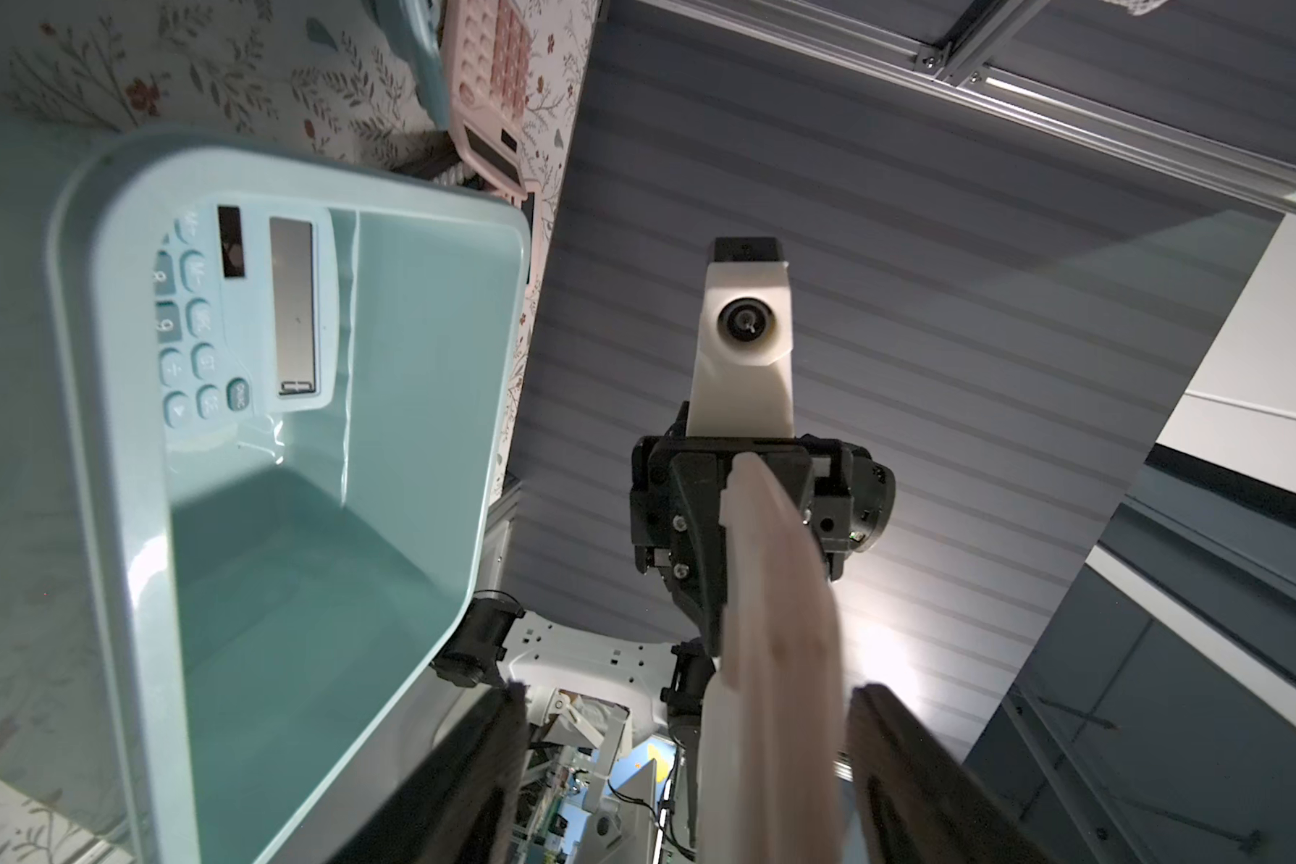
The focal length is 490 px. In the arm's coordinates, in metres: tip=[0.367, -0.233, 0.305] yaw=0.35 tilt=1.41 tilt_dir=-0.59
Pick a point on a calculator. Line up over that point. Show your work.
Calculator: at (244, 276)
Going straight down, the gripper lands: left of the picture
Offset right in the picture ~ 0.086 m
Offset up in the picture ~ -0.127 m
Picture right, in the arm's axes = (cos(yaw), sin(yaw)) = (cos(0.35), sin(0.35)) = (0.939, 0.343)
Picture up, in the arm's axes = (-sin(yaw), cos(yaw)) = (-0.343, 0.939)
Move = offset right * picture right + offset up * picture up = 0.086 * (0.939, 0.343) + (-0.127) * (-0.343, 0.939) = (0.124, -0.090) m
Goal = tip + move = (0.367, -0.233) + (0.124, -0.090) = (0.491, -0.323) m
Distance to move = sqrt(0.124**2 + (-0.090)**2) = 0.153 m
Lined up to begin with (within 0.02 m)? 0.153 >= 0.02, so no
